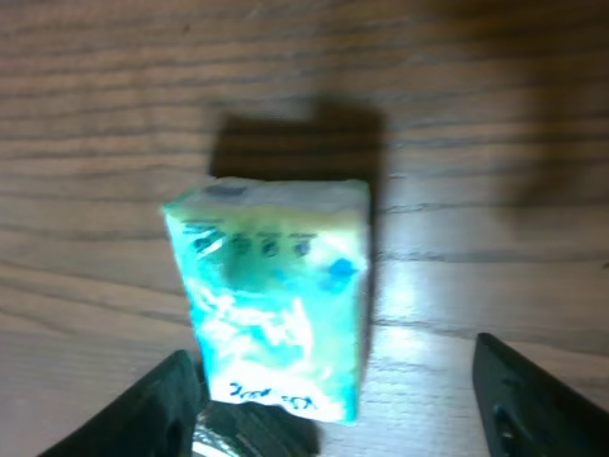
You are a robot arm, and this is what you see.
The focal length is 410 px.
**How far is the spot at 124,309 beyond the spot at 410,345 as seen from the camera?**
roughly 3.1cm

**Which lies at a shorter distance from the camera: the spot at 373,249 or the spot at 151,401?**
the spot at 151,401

**Looking at this photo, what's the depth of the spot at 551,92?**
roughly 9.4cm

